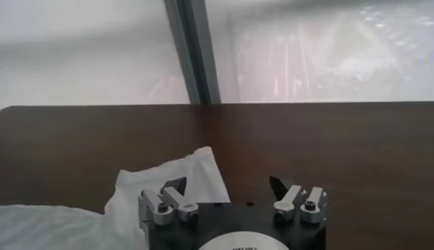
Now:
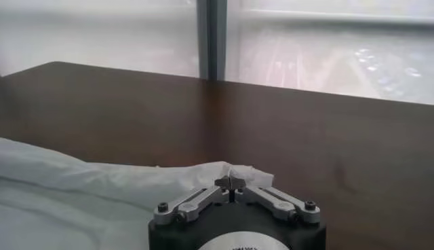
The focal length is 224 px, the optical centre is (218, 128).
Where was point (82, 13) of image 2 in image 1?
[35, 40]
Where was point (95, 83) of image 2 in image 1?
[51, 137]
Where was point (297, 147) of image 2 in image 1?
[346, 237]
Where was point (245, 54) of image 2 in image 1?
[239, 57]
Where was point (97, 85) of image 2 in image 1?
[53, 140]
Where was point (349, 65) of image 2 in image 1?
[382, 49]
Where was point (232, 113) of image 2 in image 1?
[231, 167]
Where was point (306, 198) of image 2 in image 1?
out of view
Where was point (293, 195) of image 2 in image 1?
out of view
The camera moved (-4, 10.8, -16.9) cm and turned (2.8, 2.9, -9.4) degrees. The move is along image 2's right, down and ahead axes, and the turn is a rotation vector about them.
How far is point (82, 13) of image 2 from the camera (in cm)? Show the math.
Same point in image 1: (35, 40)
Lens distortion: small
With the camera's turn undone = (35, 40) rotated by (-2.8, -2.9, 9.4) degrees = (36, 19)
Shift in x = 36 − 82 = -46 px
Pixels from centre = 36 − 218 = -182 px
Depth = (focal length × move right − pixels from centre × move ahead) ÷ shift = (224 × (-4) − (-182) × (-16.9)) ÷ (-46) = (-896 − 3075.8) ÷ (-46) = -3971.8 ÷ (-46) = 86.3 cm
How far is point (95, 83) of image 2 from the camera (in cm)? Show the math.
Same point in image 1: (51, 137)
Lens distortion: small
With the camera's turn undone = (51, 137) rotated by (-2.8, -2.9, 9.4) degrees = (33, 119)
Shift in x = 33 − 95 = -62 px
Pixels from centre = 33 − 218 = -185 px
Depth = (focal length × move right − pixels from centre × move ahead) ÷ shift = (224 × (-4) − (-185) × (-16.9)) ÷ (-62) = (-896 − 3126.5) ÷ (-62) = -4022.5 ÷ (-62) = 64.9 cm
